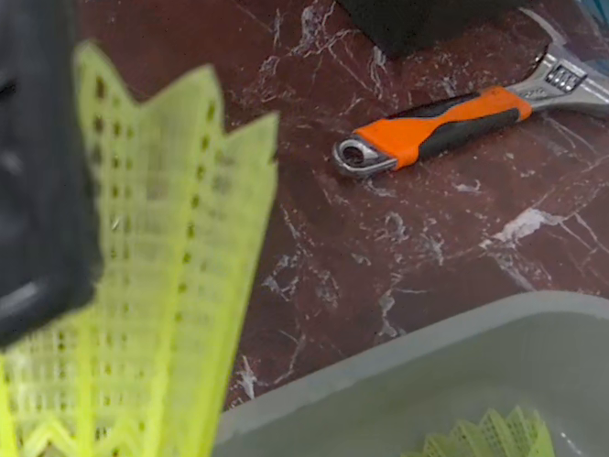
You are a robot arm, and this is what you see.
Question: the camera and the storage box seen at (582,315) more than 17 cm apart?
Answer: yes

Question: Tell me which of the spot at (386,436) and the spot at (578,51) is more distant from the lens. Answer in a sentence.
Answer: Measured from the camera, the farther of the spot at (386,436) and the spot at (578,51) is the spot at (578,51).

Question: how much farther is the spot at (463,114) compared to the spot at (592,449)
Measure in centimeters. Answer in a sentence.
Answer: The extra depth of the spot at (463,114) over the spot at (592,449) is 8.8 cm.

